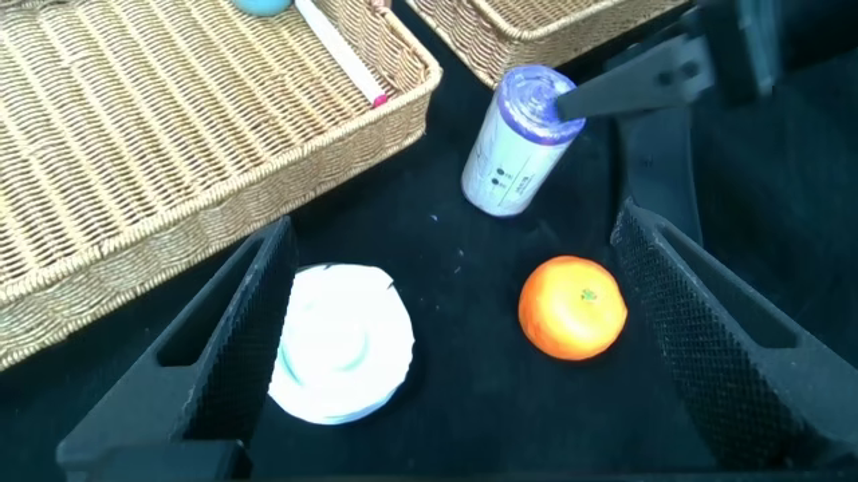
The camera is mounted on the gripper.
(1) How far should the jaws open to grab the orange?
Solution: 7.0 centimeters
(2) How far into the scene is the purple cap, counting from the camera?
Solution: 29.4 centimeters
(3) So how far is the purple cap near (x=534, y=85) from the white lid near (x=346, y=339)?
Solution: 21.2 centimeters
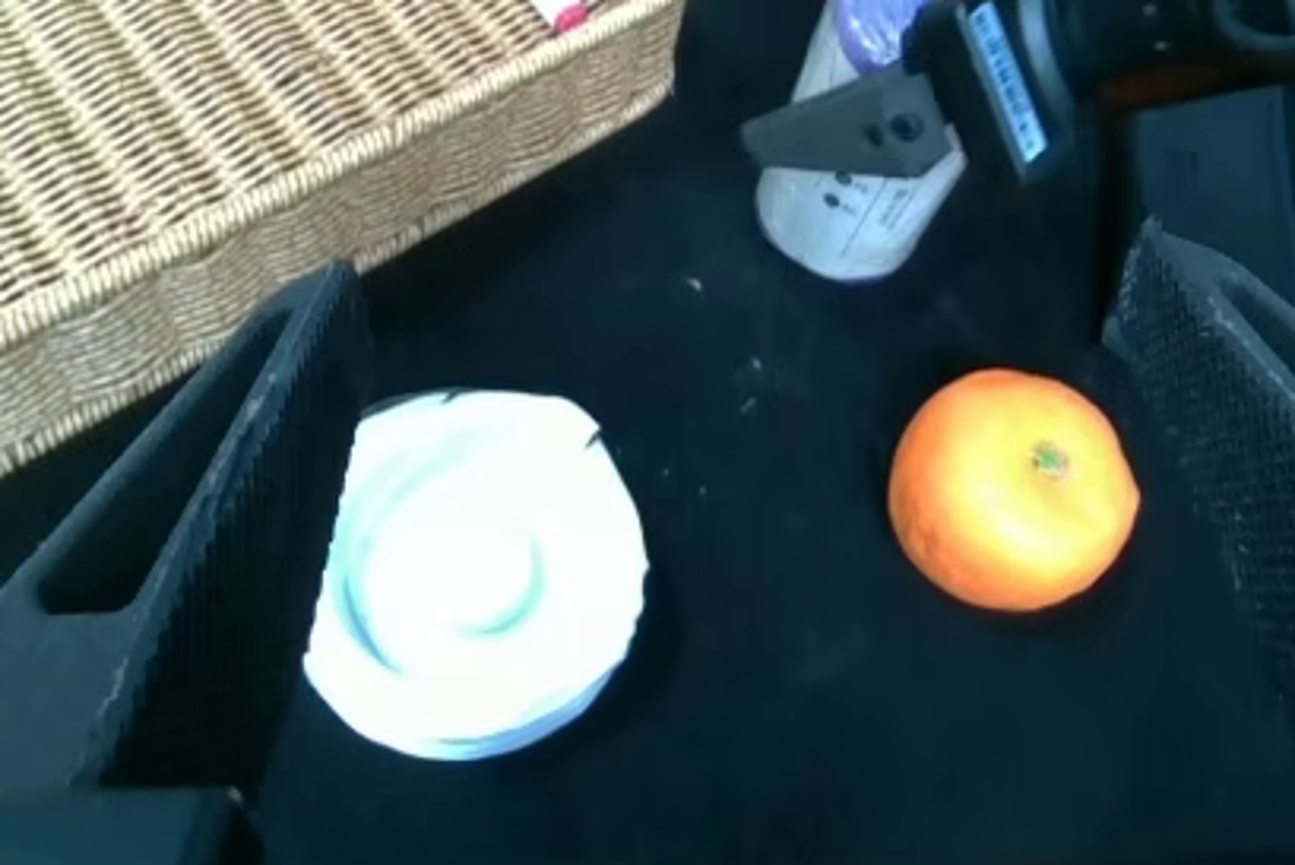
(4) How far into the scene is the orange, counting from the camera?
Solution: 30.4 centimeters
